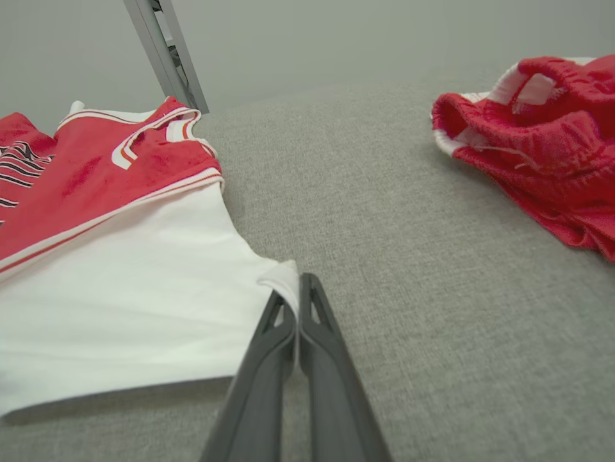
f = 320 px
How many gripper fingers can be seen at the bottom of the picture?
Two gripper fingers can be seen.
So how far away from us is the spot at pixel (107,419) in this picture? Answer in metres. Number only.
0.101
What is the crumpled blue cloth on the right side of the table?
The crumpled cloth on the right is red with some white, not blue, and it looks like a garment.
Is it more than 0.3 m from the camera to the garment at (95,283)? Write 1 for yes and 0 for no.
0
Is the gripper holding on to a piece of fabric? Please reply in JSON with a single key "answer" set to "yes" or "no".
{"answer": "yes"}
